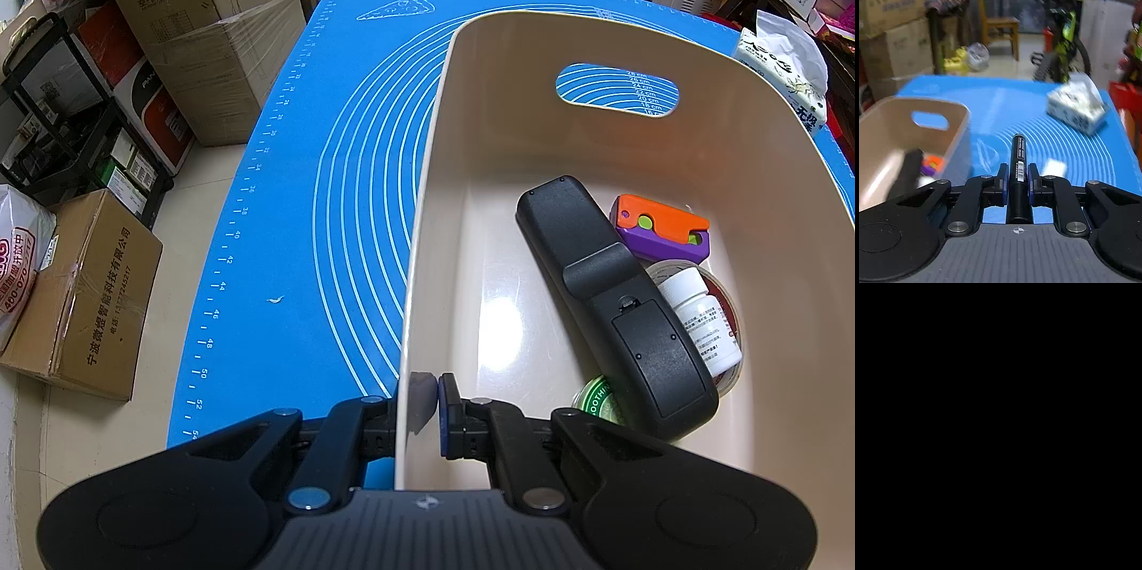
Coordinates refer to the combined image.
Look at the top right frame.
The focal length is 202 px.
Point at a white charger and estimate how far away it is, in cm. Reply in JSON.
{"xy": [1054, 166], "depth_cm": 33.8}
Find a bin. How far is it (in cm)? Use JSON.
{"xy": [885, 149], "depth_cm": 34.1}
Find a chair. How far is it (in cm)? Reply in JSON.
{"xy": [998, 25], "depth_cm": 185.0}
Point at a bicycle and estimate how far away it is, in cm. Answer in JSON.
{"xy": [1060, 47], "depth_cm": 99.6}
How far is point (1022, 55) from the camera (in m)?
2.30
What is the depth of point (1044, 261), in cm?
4.3
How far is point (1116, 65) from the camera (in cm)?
133.8
